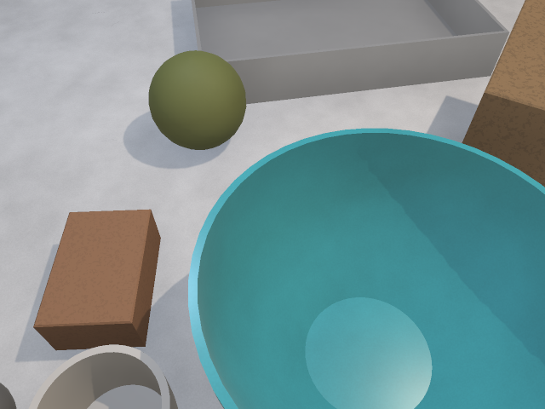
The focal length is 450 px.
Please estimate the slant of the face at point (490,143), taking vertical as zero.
0 deg.
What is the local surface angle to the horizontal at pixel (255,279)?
56 deg.
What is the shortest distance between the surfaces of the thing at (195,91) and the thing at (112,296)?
0.061 meters.
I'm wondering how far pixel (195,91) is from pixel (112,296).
0.132 meters.
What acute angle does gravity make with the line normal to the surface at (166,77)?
36 deg.
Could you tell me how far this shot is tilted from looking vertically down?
39 deg.
